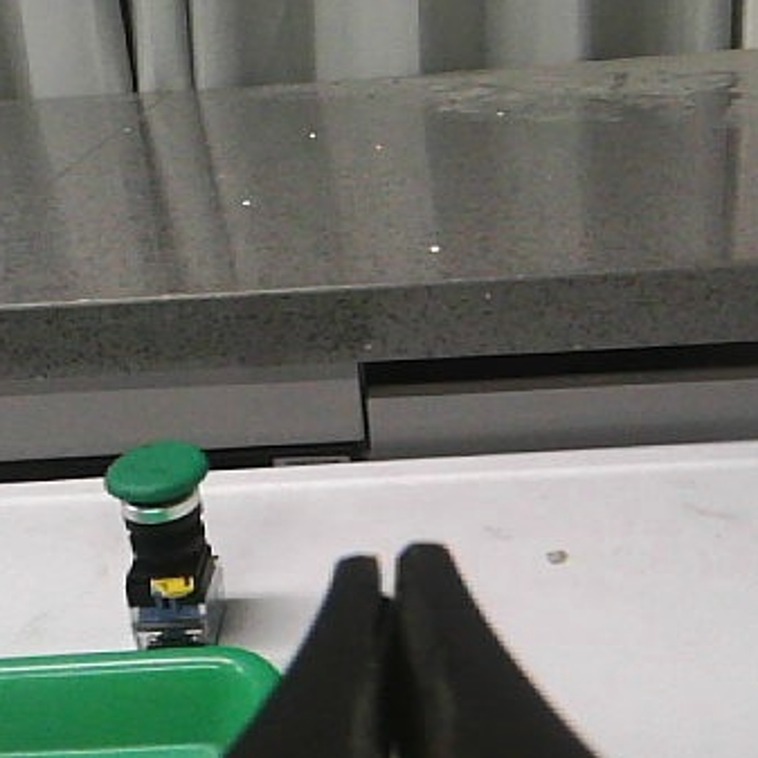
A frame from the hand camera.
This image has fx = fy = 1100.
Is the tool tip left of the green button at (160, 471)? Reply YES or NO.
NO
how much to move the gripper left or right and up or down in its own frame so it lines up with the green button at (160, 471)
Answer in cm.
Shift 8.8 centimetres to the left and 12.3 centimetres down.
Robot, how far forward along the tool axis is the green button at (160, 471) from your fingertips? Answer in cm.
About 27.1 centimetres, forward only.
